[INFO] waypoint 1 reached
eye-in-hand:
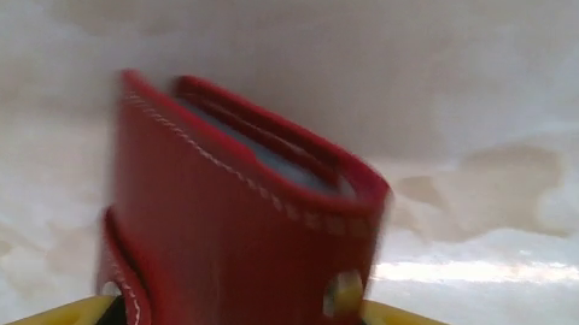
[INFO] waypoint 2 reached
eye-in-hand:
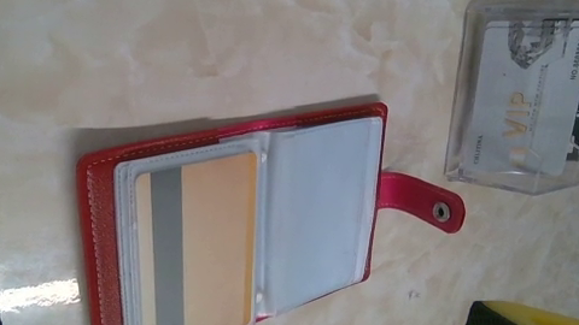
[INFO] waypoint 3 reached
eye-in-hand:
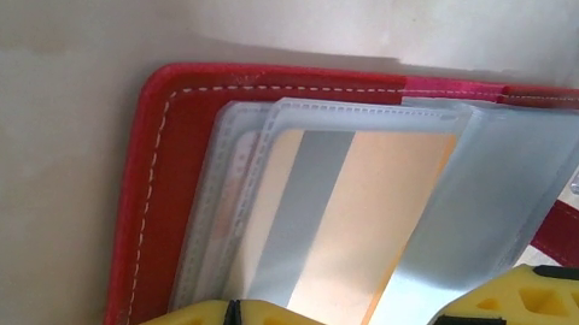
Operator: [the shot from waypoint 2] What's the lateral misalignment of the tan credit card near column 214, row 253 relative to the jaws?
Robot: Left by 8 mm.
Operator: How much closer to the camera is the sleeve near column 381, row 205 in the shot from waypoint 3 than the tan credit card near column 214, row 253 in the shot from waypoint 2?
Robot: 93 mm.
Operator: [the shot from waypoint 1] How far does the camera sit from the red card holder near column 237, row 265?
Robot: 81 mm.
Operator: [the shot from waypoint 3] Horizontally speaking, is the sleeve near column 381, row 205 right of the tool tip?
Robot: Yes.
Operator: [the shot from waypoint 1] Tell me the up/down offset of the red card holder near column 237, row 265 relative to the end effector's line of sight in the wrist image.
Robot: Up by 19 mm.
